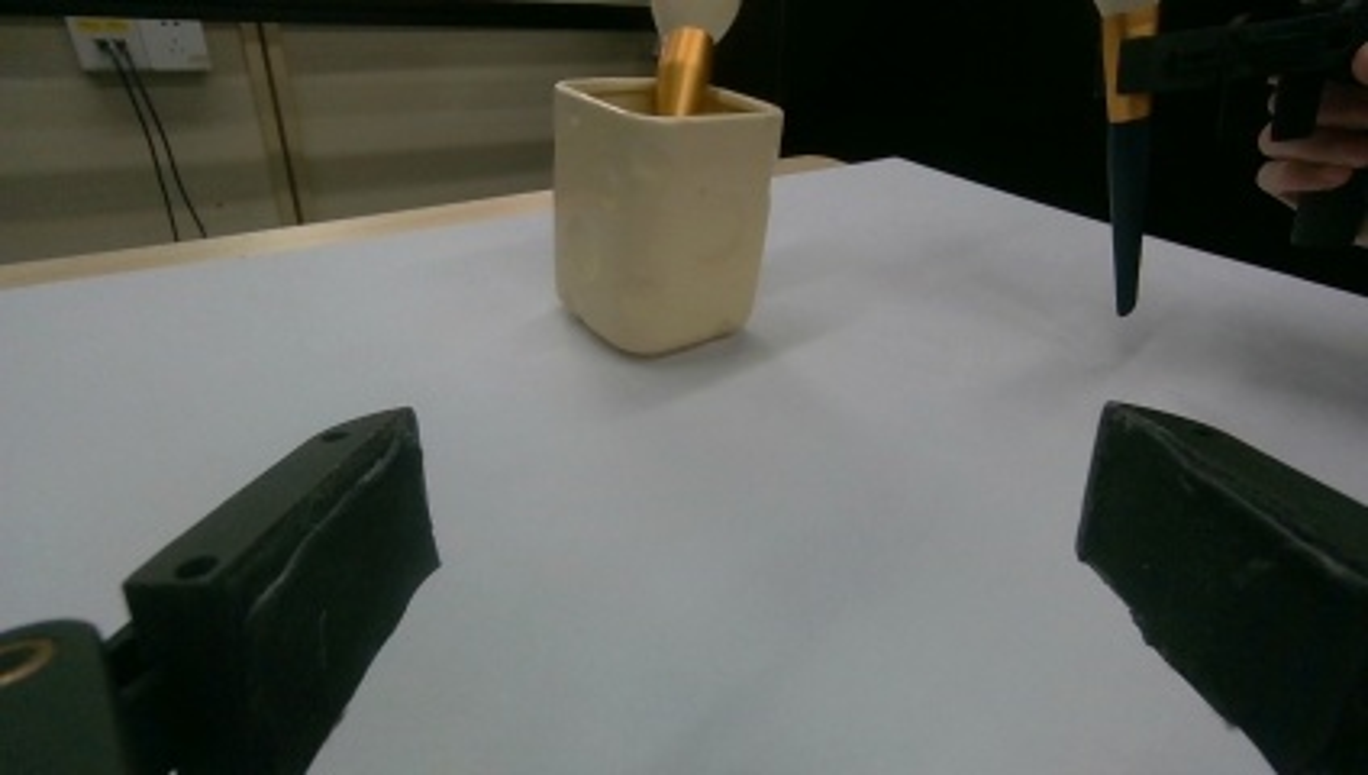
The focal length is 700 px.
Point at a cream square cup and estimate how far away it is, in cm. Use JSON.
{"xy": [663, 179], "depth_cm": 27.5}
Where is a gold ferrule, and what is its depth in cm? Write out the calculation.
Location: (685, 53)
Edge pixels: (659, 71), (711, 71)
Span in pixels = 711 - 659 = 52 px
Physical span ≈ 2.4 cm
Distance = focal length * physical span / span in pixels = 700 * 2.4 / 52 = 32.3 cm
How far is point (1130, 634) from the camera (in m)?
0.213
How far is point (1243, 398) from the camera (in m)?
0.350
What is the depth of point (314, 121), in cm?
133.7
